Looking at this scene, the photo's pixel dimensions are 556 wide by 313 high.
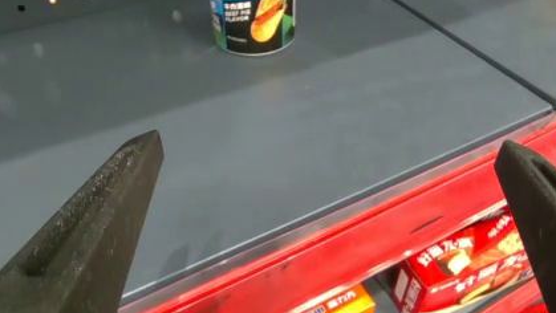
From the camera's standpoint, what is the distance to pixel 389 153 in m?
0.27

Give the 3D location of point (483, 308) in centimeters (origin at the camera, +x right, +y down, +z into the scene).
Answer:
(28.4, 21.0, 57.9)

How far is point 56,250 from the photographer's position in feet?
0.28

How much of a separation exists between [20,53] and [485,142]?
1.169ft

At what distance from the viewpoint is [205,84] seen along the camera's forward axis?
320 millimetres

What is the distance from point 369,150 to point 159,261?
13.9 centimetres

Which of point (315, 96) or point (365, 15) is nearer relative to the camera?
point (315, 96)

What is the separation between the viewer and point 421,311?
527mm

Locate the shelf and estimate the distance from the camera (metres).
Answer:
[267, 130], 0.283 metres

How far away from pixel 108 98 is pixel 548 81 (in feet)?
1.06

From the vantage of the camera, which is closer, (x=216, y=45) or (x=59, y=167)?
(x=59, y=167)

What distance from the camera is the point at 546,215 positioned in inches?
3.87

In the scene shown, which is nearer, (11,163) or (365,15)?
(11,163)

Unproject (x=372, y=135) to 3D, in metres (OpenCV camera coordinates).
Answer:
(0.060, -0.013, 0.277)

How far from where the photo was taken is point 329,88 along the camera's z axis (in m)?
0.32

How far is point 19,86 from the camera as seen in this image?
0.33 m

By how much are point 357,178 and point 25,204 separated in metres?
0.19

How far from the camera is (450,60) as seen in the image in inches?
13.36
